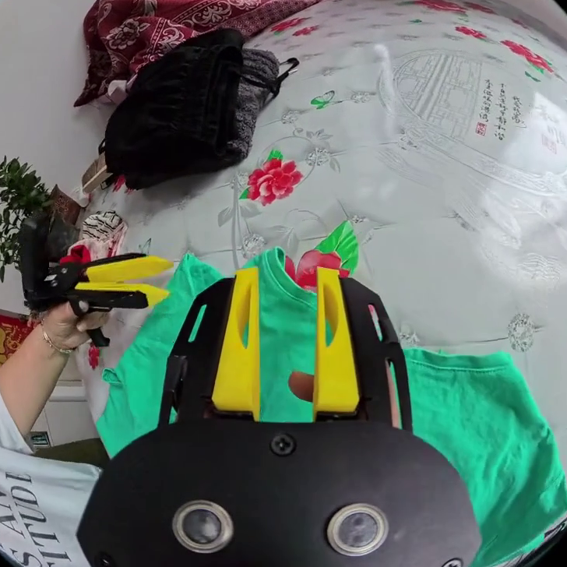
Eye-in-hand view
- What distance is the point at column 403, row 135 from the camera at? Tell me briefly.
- 22.4 cm or so.
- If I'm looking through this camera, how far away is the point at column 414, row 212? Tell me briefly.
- 20.4 cm, roughly.
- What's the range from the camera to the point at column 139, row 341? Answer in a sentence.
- I'd say 31.7 cm.
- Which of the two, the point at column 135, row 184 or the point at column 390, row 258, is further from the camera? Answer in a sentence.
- The point at column 135, row 184 is farther.
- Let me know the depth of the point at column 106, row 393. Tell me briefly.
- Roughly 37.6 cm.
